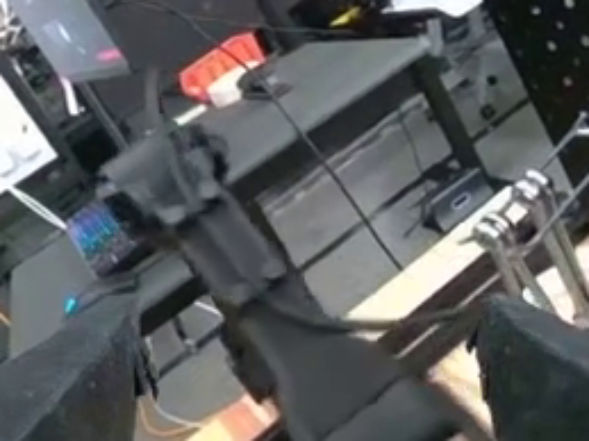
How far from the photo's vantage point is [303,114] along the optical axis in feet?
3.637

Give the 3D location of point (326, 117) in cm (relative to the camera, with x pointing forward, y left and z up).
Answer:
(105.6, -4.4, 14.8)

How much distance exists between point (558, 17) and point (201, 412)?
206.6 centimetres

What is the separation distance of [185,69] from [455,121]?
1436mm

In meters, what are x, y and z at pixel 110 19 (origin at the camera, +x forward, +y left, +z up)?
(0.982, 0.252, 0.275)

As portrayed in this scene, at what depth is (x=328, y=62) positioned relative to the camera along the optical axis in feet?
4.277

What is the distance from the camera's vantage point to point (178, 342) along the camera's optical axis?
2688 mm

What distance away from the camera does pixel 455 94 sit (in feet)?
11.317

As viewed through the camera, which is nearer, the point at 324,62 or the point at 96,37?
the point at 96,37

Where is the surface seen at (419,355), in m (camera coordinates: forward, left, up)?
(0.793, -0.130, -0.142)

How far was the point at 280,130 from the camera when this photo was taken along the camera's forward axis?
1.103m

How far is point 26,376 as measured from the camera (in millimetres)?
75

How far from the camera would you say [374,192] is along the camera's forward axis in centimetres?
323.0

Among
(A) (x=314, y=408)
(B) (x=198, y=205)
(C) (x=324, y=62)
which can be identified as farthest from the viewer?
(C) (x=324, y=62)

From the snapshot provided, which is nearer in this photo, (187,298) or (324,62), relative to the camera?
(187,298)

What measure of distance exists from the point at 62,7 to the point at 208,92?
0.444m

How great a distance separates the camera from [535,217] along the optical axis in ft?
1.510

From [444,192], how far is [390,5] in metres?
0.735

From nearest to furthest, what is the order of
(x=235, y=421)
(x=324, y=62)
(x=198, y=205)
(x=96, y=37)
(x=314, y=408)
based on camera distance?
(x=314, y=408)
(x=198, y=205)
(x=235, y=421)
(x=96, y=37)
(x=324, y=62)

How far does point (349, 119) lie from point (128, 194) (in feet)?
2.173

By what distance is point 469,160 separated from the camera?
2755mm

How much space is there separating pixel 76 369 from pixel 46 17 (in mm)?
1216

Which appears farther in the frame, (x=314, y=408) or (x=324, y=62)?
(x=324, y=62)
